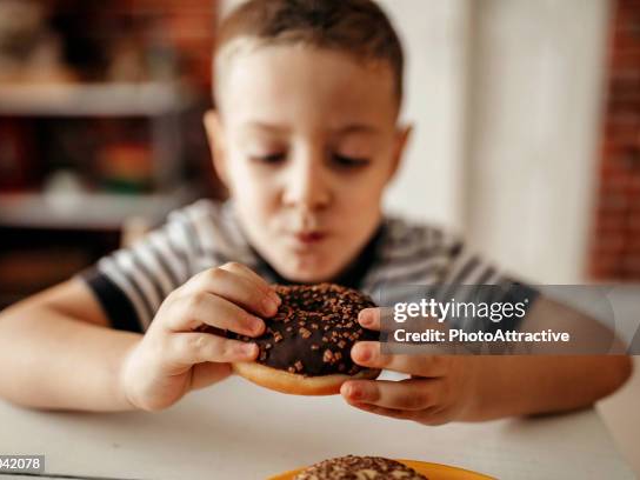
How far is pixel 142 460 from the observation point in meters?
0.42

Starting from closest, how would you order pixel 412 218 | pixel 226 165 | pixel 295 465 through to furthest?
1. pixel 295 465
2. pixel 226 165
3. pixel 412 218

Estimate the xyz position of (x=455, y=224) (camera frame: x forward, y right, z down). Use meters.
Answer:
(1.84, 0.35, -0.04)

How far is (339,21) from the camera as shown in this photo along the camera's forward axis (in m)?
0.56

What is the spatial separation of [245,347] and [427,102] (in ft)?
4.82

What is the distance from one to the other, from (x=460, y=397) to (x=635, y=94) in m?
1.70

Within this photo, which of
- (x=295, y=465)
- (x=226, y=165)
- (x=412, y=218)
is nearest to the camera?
(x=295, y=465)

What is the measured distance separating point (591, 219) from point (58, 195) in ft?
4.67

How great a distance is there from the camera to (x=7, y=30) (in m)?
1.84

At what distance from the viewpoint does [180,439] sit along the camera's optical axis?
442 mm

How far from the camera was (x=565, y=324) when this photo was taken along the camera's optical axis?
1.29 ft

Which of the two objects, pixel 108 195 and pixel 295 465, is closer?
pixel 295 465

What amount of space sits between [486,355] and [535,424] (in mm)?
109

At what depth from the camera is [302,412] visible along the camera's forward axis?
0.47 metres

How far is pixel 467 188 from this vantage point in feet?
6.25

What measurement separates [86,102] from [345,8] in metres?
1.39

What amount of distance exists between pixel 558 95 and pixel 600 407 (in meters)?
1.47

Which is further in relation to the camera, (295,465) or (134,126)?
(134,126)

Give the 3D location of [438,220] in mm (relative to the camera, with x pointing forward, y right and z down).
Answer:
(1803, 295, -48)

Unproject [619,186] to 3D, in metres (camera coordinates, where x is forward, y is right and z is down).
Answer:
(1.95, 0.80, -0.14)

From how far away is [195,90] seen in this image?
198cm

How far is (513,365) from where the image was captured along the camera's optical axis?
0.43 metres

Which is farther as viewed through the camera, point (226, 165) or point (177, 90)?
point (177, 90)
